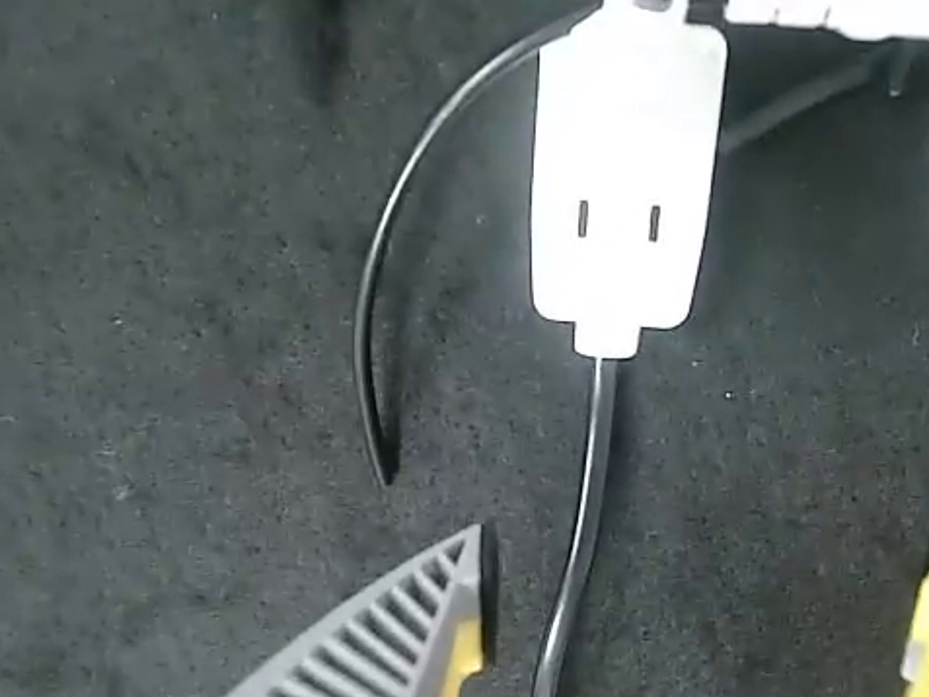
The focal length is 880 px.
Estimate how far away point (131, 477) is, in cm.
19.9
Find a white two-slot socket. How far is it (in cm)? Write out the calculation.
Location: (630, 88)
Edge pixels: (534, 155), (710, 175)
Size in the image = sqrt((710 - 534)**2 + (175 - 155)**2) = 177 px
Actual size ~ 2.9 cm
Depth = focal length * actual size / size in the image = 880 * 2.9 / 177 = 14.4 cm
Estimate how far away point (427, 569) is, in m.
0.119
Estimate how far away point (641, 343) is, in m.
0.177
